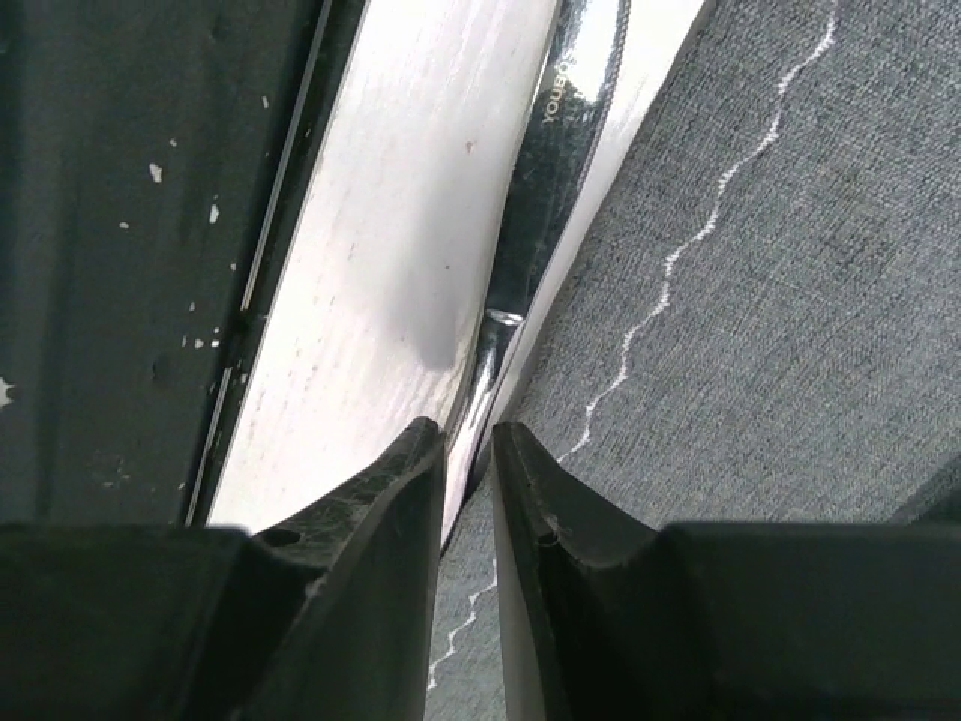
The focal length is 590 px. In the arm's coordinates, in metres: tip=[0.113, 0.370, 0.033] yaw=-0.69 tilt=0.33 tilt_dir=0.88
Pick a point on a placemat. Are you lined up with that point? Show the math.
Placemat: at (751, 301)
Spot straight below the gripper: (467, 399)
Error right in the picture ~ 0.072 m
Error up in the picture ~ 0.029 m
Picture right, in the arm's axes = (cos(yaw), sin(yaw)) = (cos(-0.69), sin(-0.69)) = (0.771, -0.637)
Picture up, in the arm's axes = (-sin(yaw), cos(yaw)) = (0.637, 0.771)
Move = error right * picture right + error up * picture up = 0.072 * (0.771, -0.637) + 0.029 * (0.637, 0.771) = (0.074, -0.024) m
Goal = tip + move = (0.113, 0.370) + (0.074, -0.024) = (0.187, 0.346) m
Distance to move = sqrt(0.074**2 + (-0.024)**2) = 0.078 m
Lined up (within 0.02 m)? 0.078 >= 0.02, so no
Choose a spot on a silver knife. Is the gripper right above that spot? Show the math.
Silver knife: at (524, 226)
Spot straight below the gripper: (467, 399)
Error right in the picture ~ 0.013 m
Error up in the picture ~ 0.048 m
Picture right, in the arm's axes = (cos(yaw), sin(yaw)) = (cos(-0.69), sin(-0.69)) = (0.771, -0.637)
Picture up, in the arm's axes = (-sin(yaw), cos(yaw)) = (0.637, 0.771)
Move = error right * picture right + error up * picture up = 0.013 * (0.771, -0.637) + 0.048 * (0.637, 0.771) = (0.041, 0.029) m
Goal = tip + move = (0.113, 0.370) + (0.041, 0.029) = (0.154, 0.399) m
Distance to move = sqrt(0.041**2 + 0.029**2) = 0.050 m
Lined up (within 0.02 m)? 0.050 >= 0.02, so no
